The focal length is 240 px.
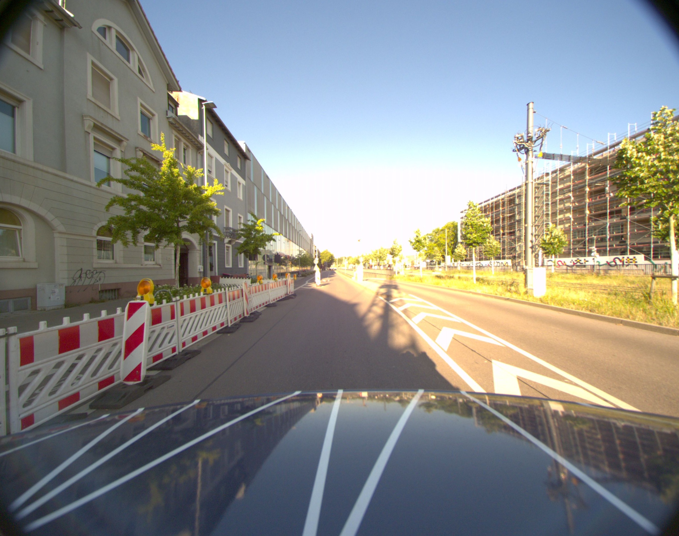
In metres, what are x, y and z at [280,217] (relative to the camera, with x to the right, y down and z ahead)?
(-12.52, -11.06, 49.82)

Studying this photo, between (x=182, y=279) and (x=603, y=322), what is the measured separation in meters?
22.4

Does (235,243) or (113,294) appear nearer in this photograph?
(113,294)

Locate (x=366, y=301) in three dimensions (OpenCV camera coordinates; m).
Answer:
(1.24, 1.53, 11.61)

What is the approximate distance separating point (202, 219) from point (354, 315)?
7995mm

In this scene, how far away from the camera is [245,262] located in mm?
28328

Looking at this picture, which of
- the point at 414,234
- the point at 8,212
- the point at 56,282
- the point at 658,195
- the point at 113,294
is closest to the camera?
the point at 658,195

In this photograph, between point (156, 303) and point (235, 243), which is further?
point (235, 243)

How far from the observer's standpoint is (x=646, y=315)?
252 inches

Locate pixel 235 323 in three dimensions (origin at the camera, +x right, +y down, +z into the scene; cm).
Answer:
(-295, 147, 668)

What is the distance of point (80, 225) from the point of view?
982 cm

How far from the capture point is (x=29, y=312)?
27.1 feet

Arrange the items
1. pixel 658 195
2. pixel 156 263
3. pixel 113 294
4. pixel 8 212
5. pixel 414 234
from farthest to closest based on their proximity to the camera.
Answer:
1. pixel 414 234
2. pixel 156 263
3. pixel 113 294
4. pixel 8 212
5. pixel 658 195

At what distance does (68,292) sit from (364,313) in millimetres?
11564

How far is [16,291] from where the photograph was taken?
7.93 meters

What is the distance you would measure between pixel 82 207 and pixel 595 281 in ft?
118

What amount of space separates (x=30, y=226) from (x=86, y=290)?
293 centimetres

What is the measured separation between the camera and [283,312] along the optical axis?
943cm

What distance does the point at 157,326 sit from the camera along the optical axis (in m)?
3.81

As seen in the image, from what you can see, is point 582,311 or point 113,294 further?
point 113,294

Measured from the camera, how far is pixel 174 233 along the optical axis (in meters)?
9.63

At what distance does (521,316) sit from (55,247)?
16.7 m

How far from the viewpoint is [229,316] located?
6303mm
